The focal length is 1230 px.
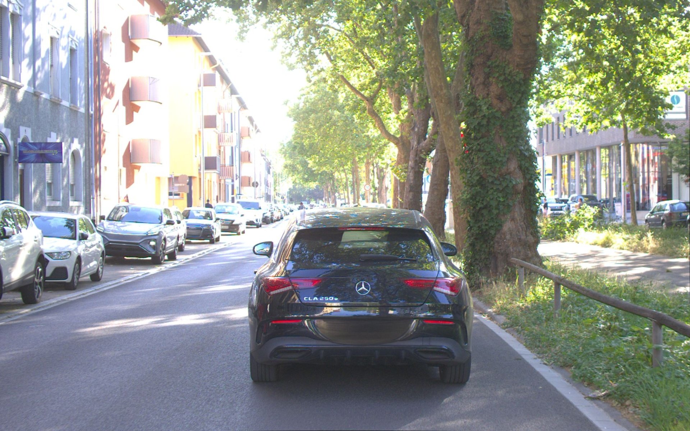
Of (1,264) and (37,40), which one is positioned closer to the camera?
(1,264)

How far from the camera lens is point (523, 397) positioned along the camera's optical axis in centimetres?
921

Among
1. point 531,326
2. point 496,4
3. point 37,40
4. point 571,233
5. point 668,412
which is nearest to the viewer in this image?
point 668,412

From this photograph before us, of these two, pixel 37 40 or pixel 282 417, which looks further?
pixel 37 40

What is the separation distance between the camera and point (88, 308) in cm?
1850

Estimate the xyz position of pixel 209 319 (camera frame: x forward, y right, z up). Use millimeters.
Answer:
(16127, -1741, -1411)

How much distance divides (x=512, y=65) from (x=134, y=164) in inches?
1419

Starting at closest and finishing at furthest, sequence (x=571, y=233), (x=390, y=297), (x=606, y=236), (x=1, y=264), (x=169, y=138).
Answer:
1. (x=390, y=297)
2. (x=1, y=264)
3. (x=606, y=236)
4. (x=571, y=233)
5. (x=169, y=138)

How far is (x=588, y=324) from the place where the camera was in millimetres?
13629

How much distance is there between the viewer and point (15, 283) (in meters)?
17.6

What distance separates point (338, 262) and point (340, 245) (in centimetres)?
33

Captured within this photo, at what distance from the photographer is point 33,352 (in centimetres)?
1290

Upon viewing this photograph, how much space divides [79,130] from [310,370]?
115 ft

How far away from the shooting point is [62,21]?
132ft

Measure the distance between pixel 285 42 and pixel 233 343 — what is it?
48750 millimetres

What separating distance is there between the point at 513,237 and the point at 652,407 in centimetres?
1070

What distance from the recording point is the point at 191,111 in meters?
79.9

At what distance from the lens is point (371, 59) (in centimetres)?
5464

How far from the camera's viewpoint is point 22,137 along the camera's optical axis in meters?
35.1

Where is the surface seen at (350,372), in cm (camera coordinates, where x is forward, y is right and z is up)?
(924, 6, -121)

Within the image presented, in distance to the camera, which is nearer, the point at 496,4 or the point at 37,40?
the point at 496,4

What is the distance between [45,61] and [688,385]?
32.0m

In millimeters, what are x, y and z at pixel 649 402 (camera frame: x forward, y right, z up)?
(8641, 2154, -1332)
